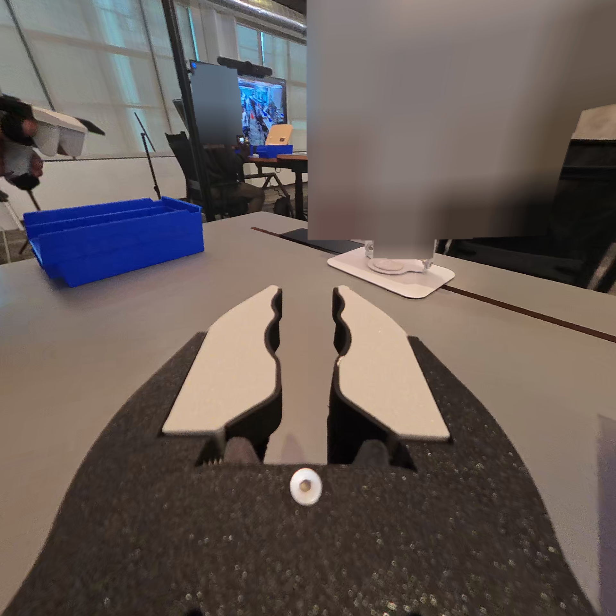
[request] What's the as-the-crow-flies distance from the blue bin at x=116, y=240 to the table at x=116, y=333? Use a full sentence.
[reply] Measured point to point, the blue bin at x=116, y=240 and the table at x=116, y=333 are 23 cm apart.
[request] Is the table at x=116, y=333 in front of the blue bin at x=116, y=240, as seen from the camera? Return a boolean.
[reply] true
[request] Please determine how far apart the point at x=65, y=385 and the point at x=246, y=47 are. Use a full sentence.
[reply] A string stretched from the point at x=65, y=385 to the point at x=246, y=47 would measure 670 cm.
